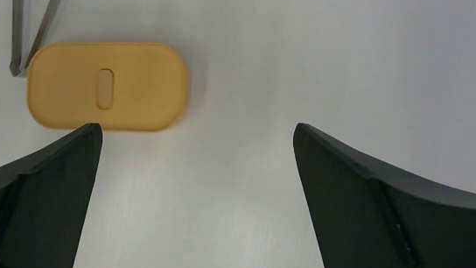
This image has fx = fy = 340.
From this photo, how wide is the yellow-orange lid? [cm] Use a full sentence.
=> From the image, the width of the yellow-orange lid is estimated at 9.8 cm.
Length of the yellow-orange lid (longest side)? [cm] Use a full sentence.
=> The longest measurement of the yellow-orange lid is around 18.7 cm.
